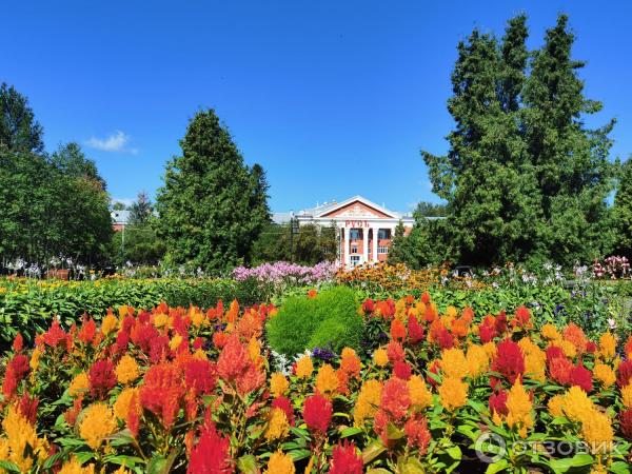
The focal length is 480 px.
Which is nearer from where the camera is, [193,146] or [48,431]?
[48,431]

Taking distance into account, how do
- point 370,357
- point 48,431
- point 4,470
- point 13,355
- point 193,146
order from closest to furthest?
point 4,470, point 48,431, point 13,355, point 370,357, point 193,146

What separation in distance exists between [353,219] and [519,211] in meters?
39.4

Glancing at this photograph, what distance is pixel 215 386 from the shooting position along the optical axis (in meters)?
2.02

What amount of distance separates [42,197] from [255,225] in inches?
478

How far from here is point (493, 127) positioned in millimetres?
17609

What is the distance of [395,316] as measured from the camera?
473 cm

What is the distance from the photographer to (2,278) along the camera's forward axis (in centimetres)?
1320

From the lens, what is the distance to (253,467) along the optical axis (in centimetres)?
146

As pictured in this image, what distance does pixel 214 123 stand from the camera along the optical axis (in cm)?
1777

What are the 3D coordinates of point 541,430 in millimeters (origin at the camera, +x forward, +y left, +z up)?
(2211, -1040, -889)

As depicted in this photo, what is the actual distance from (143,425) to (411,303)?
15.4ft

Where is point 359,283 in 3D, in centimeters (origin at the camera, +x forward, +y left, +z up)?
(980, -89, -96)

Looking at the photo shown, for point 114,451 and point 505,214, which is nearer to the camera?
point 114,451

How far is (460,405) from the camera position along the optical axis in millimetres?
1859

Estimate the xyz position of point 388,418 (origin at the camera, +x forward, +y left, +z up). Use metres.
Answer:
(1.58, -0.24, -0.60)

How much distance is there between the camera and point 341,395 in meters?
2.17

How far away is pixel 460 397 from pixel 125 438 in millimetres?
1209

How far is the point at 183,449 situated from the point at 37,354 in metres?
1.52

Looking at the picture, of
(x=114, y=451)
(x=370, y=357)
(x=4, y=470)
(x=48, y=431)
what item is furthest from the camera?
(x=370, y=357)

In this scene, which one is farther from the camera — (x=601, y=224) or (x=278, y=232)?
(x=278, y=232)

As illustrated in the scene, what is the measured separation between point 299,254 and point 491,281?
21196 mm

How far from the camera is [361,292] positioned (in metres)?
7.78
